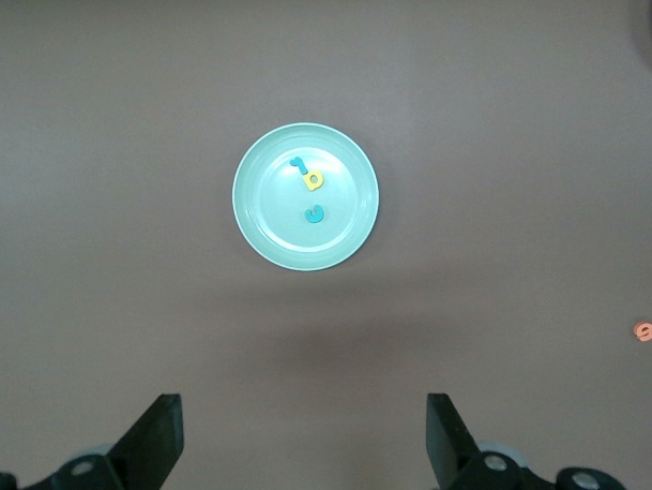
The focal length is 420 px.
* **the green plate camera distance:** 582 millimetres
* **range point 245,323 to point 600,28:** 627 millimetres
* **Euclidean point 417,444–point 616,125:** 532 millimetres
